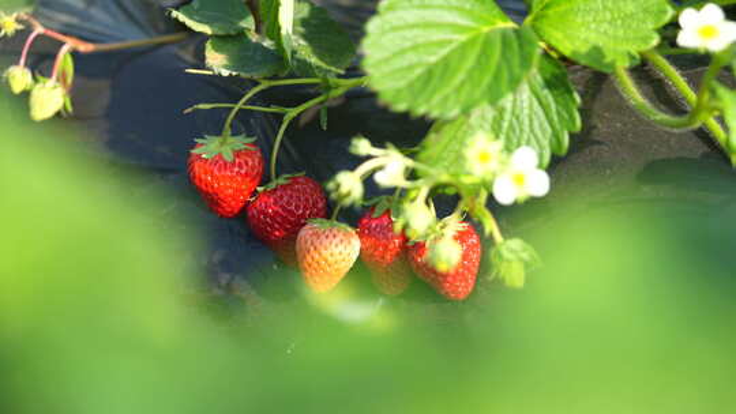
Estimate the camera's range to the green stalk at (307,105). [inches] I'd estimate 21.7 in.
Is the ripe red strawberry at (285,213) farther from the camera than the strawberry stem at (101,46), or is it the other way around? The farther one is the strawberry stem.
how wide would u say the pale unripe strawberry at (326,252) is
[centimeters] Around 2.7 cm, I'd say.
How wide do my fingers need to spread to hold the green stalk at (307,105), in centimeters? Looks like 0.3 cm.
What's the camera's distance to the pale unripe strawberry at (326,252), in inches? Estimated at 20.2 in.
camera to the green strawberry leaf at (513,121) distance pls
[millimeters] Depth: 489 mm.
